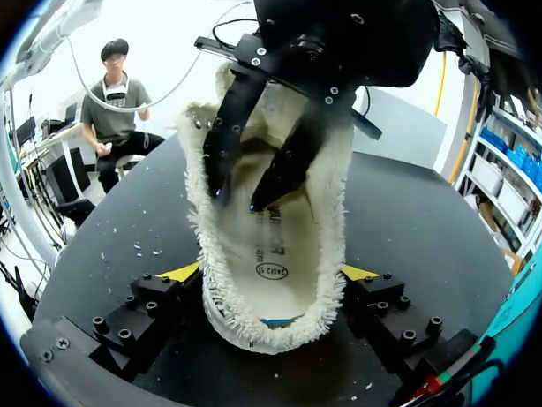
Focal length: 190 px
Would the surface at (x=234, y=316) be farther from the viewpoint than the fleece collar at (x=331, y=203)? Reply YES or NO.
NO.
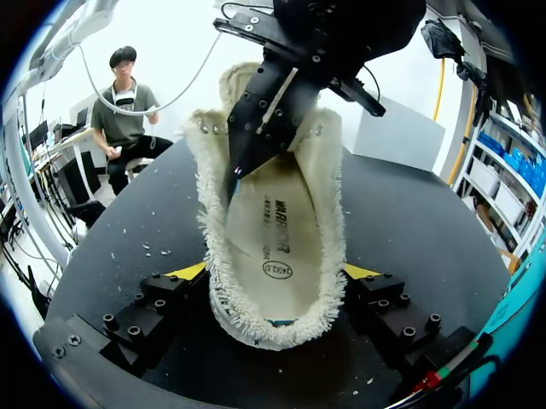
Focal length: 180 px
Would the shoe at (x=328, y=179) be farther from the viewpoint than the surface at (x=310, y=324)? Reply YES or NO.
YES.
